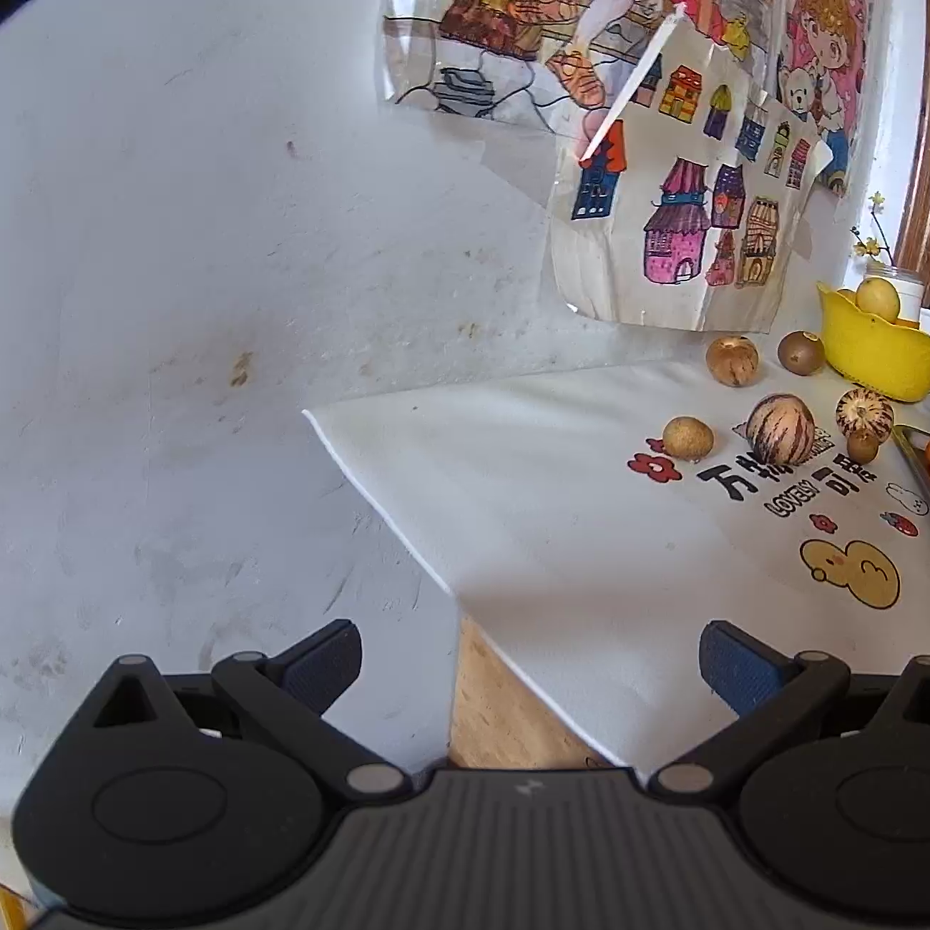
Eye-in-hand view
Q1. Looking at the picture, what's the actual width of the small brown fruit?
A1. 3.1cm.

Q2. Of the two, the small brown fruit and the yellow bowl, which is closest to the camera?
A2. The small brown fruit.

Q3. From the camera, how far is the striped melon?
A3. 30.8cm.

